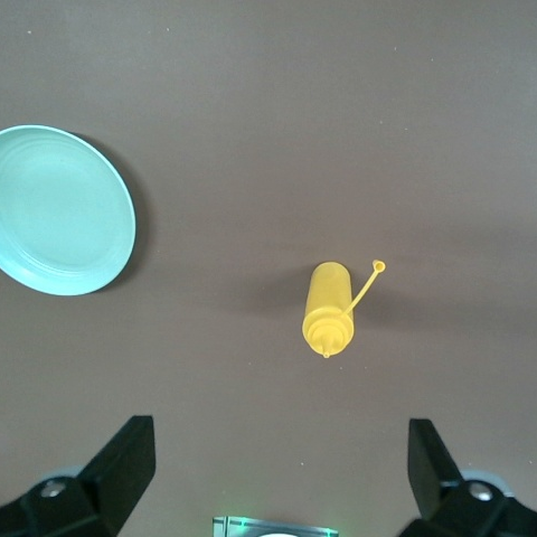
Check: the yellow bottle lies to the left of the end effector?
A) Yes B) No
B)
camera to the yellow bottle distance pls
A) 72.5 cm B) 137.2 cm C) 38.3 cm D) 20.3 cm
C)
